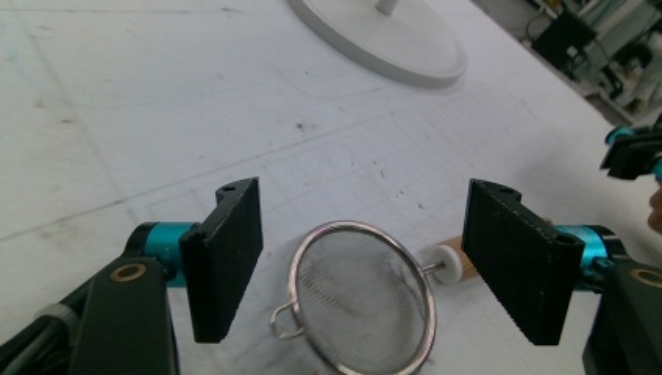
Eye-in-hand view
Q: How much distance separates the camera from the surface at 580,353?
A: Approximately 7.7in.
Q: Guess how far the surface at 284,32 is from the lens.
A: Looks like 10.5in.
Q: Pick the nearer of the surface at 278,222 and the surface at 483,219.
A: The surface at 483,219 sits closer.
Q: Which one is more distant from the lens: the surface at 78,25 or the surface at 437,116?
A: My answer is the surface at 437,116.
Q: From this vantage point, how far off is the surface at 55,235?
A: Somewhere near 4.8in.
Q: What's the length of the vector from the surface at 284,32 to the surface at 437,116?
A: Somewhere around 5.6in.
Q: What is the distance between the surface at 278,222 and the surface at 78,25, measured point to point?
A: Just about 6.1in.
Q: What's the length of the vector from the surface at 55,235 to the surface at 483,219?
A: Approximately 5.7in.
